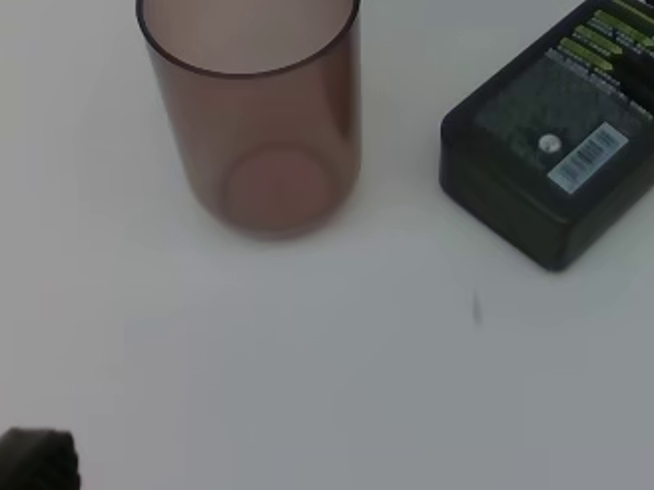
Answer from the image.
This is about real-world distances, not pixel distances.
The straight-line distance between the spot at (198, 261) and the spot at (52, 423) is 7.4 cm.
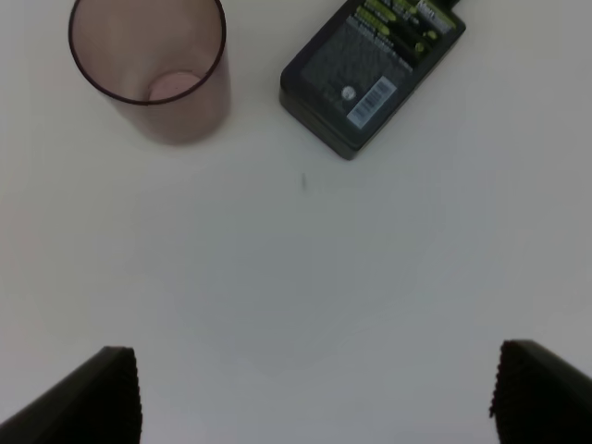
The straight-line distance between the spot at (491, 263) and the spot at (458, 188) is 5.1 cm.
